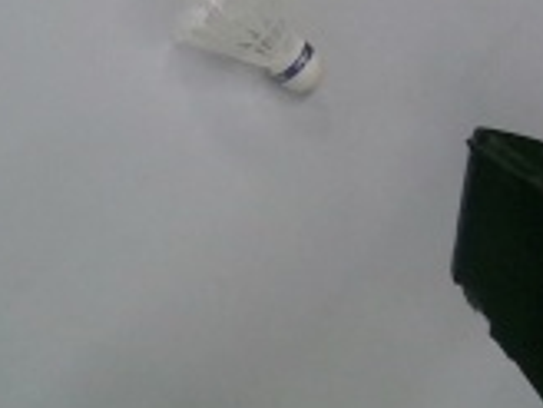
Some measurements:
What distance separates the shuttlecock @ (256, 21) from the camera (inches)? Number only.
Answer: 14
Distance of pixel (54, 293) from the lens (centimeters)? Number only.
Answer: 32
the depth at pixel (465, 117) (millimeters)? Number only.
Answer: 452
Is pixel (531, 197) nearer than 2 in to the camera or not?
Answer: no
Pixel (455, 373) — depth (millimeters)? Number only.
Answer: 402
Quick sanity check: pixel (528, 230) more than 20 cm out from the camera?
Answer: no
